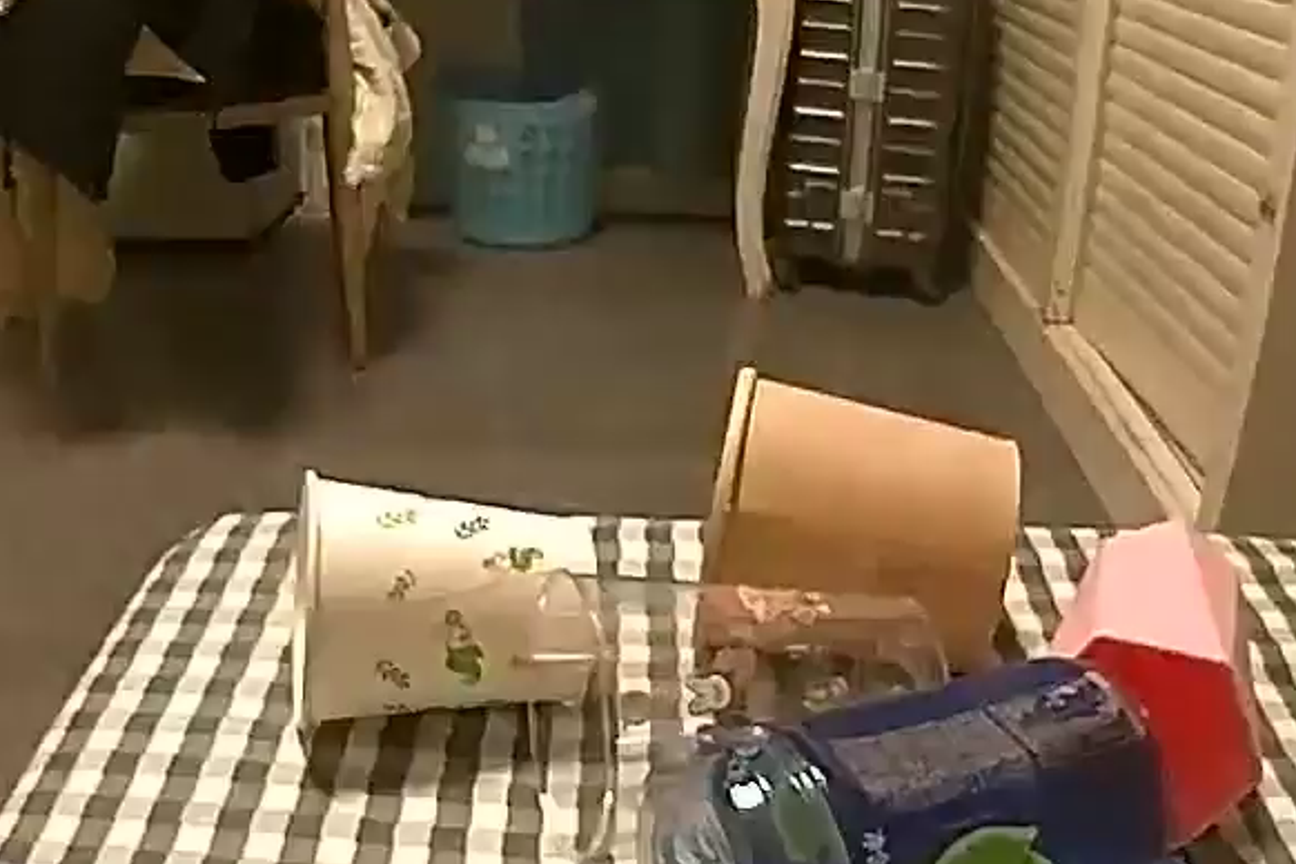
**Question:** How much distance lies between the brown cup at x=867, y=506 and the white leaf-print cup at x=428, y=626, point to point (mm)? Number only.
**Answer:** 126

**Question:** gripper aperture needed for the white leaf-print cup at x=428, y=626 (mm)? Number only.
**Answer:** 57

**Question:** What is the true length of the white leaf-print cup at x=428, y=626, not its size in pixels (mm)? Number only.
**Answer:** 81

